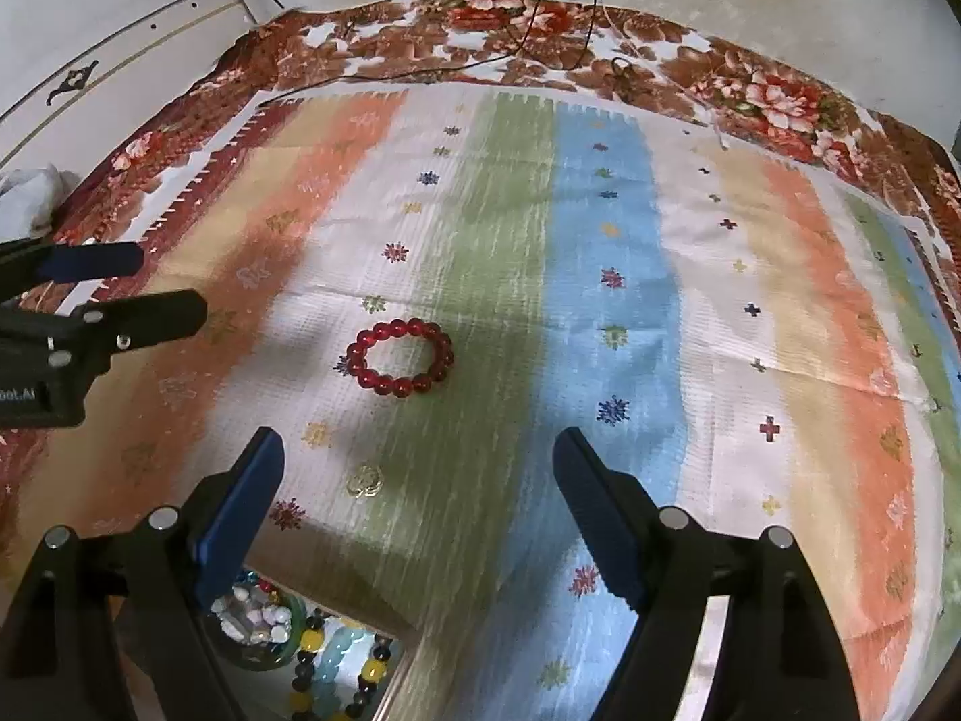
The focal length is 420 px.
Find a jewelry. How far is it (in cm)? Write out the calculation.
Location: (385, 383)
Opposite edges: (346, 368), (452, 349)
Apparent size = sqrt((452 - 346)^2 + (368 - 349)^2) = 108 px
Physical size ≈ 7.7 cm
Depth = focal length * physical size / apparent size = 420 * 7.7 / 108 = 29.9 cm
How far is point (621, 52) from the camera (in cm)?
60.1
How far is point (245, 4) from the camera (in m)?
0.836
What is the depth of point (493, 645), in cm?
17.7
